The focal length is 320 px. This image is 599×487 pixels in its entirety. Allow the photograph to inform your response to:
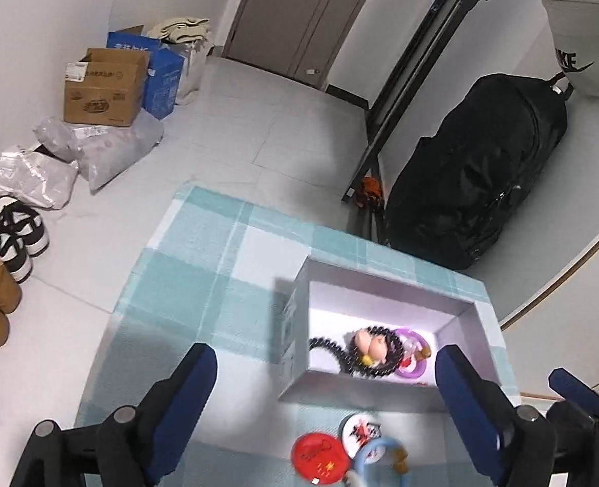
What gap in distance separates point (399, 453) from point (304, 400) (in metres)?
0.09

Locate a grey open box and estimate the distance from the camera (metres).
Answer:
(457, 310), 0.286 metres

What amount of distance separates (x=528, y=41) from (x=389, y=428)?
3.043 feet

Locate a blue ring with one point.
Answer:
[381,473]

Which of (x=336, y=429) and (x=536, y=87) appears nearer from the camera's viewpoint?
(x=336, y=429)

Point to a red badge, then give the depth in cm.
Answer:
(317, 451), 18.6 cm

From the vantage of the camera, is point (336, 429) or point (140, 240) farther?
point (140, 240)

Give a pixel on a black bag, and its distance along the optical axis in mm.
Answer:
[472,180], 459 mm

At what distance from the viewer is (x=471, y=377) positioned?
8.0cm

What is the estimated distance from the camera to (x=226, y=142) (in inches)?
49.39

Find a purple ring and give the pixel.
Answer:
[414,352]

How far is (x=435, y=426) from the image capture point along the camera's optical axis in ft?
0.76

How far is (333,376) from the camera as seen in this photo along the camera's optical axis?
177 millimetres

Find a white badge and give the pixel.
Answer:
[363,430]

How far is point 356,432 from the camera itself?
204 mm

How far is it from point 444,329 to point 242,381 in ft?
0.72

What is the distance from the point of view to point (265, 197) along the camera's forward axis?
42.90 inches

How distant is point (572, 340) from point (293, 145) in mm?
1332

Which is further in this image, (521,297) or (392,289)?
(521,297)

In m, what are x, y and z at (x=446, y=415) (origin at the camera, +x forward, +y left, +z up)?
(0.244, -0.139, -0.163)

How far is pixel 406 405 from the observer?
0.22m

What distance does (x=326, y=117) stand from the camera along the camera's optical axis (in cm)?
188.2

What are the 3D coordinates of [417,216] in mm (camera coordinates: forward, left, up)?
(569, -223, 53)
